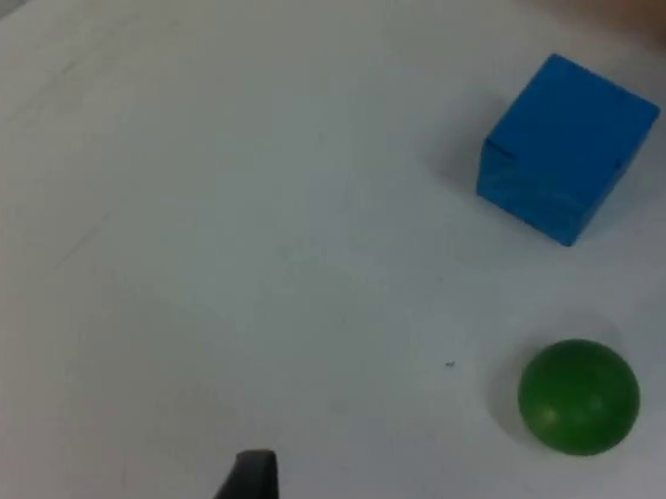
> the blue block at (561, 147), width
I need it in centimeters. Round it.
About 5 cm.
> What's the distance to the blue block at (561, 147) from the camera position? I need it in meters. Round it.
Depth: 0.28 m.
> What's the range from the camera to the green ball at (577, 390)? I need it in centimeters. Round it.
It's 27 cm away.
